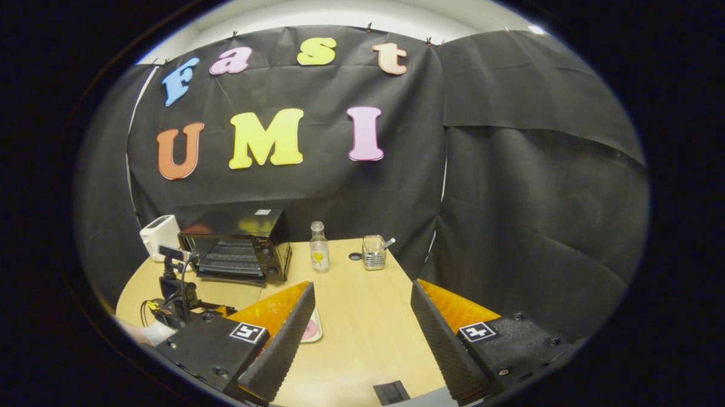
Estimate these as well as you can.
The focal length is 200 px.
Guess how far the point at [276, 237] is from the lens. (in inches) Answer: Somewhere near 19.8 inches.
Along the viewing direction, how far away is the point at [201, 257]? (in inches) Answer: 17.8 inches.
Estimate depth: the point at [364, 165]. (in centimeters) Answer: It's about 85.9 centimeters away.
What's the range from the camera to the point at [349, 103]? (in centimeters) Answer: Roughly 78.9 centimeters.
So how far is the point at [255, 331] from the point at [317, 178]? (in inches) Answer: I get 31.6 inches.
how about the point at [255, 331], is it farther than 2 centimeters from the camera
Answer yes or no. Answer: Yes
